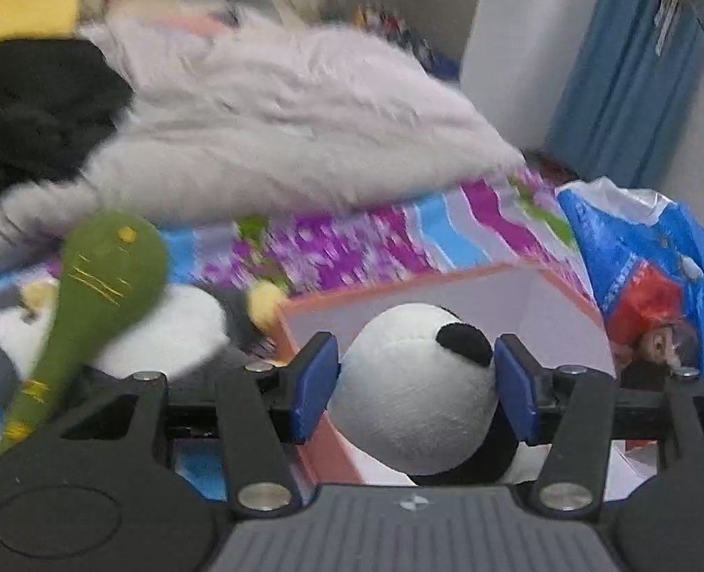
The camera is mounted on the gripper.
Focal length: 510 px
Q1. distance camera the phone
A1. This image doesn't seem to have a phone in it.

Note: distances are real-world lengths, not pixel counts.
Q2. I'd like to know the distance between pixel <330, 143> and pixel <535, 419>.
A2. Approx. 0.790 meters

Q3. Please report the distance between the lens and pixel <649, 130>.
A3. Approx. 1.946 meters

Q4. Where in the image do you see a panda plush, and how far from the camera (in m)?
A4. <418, 391>, 0.143 meters

